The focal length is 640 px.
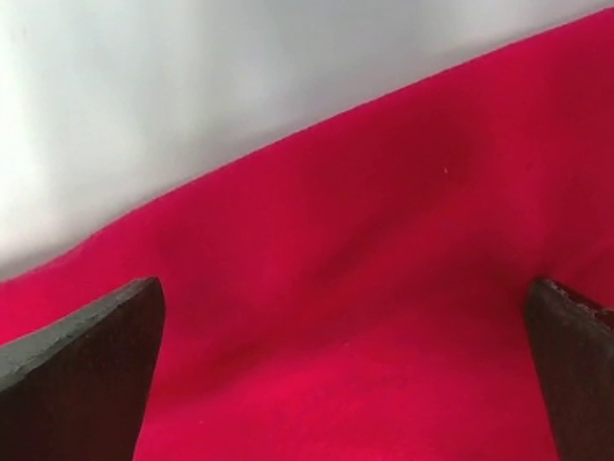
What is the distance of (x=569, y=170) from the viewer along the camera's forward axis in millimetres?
142

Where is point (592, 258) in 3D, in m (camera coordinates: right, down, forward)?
(0.068, 0.007, 0.147)

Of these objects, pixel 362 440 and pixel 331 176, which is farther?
pixel 362 440

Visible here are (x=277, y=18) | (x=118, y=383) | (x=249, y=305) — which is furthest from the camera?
(x=249, y=305)

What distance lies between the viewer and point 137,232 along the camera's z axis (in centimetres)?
17.3

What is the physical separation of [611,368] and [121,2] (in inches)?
5.35

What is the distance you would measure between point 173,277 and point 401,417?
72 mm

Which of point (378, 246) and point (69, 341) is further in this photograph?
point (378, 246)

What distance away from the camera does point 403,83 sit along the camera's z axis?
147 mm

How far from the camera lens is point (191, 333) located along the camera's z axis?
17.9 centimetres

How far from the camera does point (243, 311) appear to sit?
0.173m

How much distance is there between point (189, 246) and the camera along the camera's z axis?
0.560 ft

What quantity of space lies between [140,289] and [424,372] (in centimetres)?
7.6

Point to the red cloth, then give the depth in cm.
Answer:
(357, 445), 17.7 cm

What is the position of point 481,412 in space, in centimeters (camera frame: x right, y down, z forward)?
(4.6, 4.8, 16.6)

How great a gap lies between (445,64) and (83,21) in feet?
0.297

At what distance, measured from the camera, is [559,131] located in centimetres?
14.0

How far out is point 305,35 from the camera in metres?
0.149
